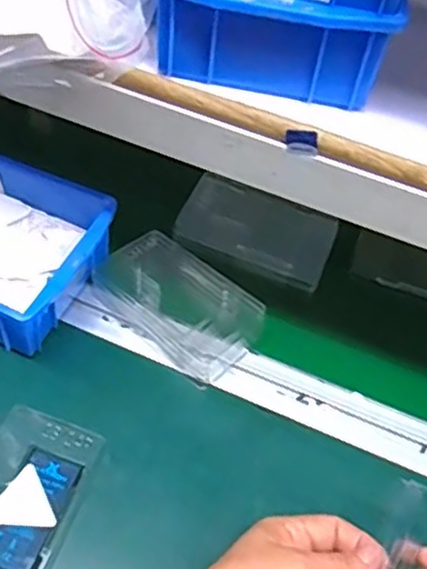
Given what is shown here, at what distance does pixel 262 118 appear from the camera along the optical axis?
39.5 cm

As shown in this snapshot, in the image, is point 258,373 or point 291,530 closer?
point 291,530

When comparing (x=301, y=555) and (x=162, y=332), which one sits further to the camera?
(x=162, y=332)

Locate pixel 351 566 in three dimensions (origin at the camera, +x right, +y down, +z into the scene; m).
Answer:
(0.077, 0.157, 0.405)

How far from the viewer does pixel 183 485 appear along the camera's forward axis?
0.503 meters

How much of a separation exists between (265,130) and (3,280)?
26.0 cm

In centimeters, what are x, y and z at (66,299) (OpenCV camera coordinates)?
(-11.8, 1.2, 56.8)

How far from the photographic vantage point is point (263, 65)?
38.4cm

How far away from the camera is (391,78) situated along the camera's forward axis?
423 millimetres

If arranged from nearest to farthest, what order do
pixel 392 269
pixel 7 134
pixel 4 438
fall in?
pixel 4 438 < pixel 392 269 < pixel 7 134

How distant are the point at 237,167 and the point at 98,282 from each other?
0.666 feet

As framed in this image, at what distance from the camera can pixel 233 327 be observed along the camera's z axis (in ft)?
1.848

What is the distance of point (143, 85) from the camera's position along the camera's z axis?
40.5 cm

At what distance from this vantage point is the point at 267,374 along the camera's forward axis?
1.823 feet

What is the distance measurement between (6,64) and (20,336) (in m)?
0.213

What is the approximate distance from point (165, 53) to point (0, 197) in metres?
0.270

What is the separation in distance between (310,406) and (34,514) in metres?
0.216

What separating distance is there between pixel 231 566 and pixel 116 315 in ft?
0.796

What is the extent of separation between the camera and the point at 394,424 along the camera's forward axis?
54.5 centimetres

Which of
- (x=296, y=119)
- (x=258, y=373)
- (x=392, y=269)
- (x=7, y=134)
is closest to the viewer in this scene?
(x=296, y=119)

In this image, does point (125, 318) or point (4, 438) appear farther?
point (125, 318)

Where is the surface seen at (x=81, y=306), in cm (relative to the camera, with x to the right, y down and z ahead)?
(-10.8, 1.8, 57.7)

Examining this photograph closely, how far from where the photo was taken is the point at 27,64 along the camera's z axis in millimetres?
388
